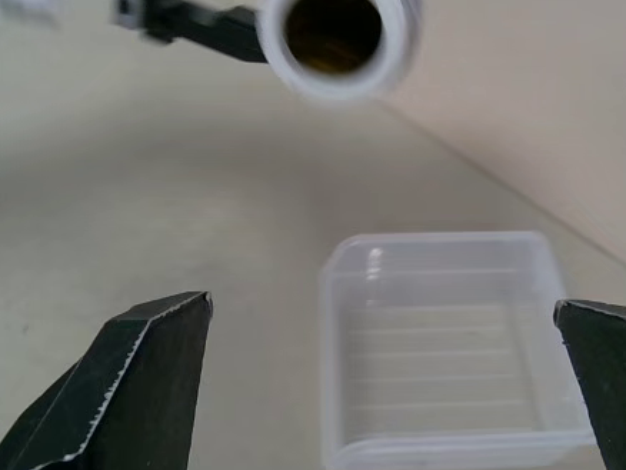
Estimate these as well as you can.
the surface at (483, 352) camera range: 27.1 cm
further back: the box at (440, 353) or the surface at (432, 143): the surface at (432, 143)
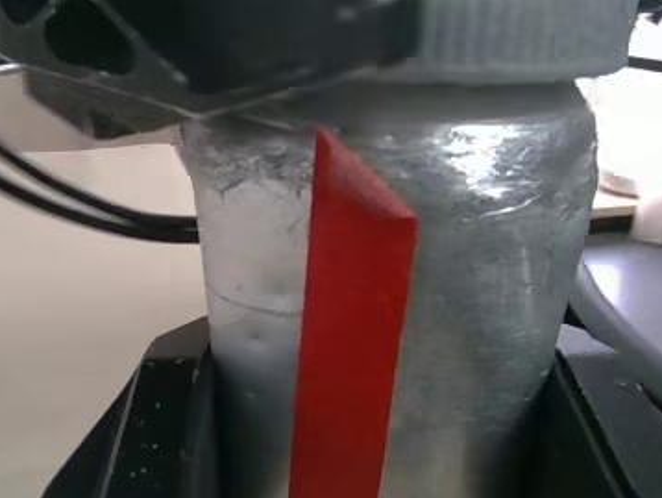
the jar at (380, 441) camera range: 6.9 cm
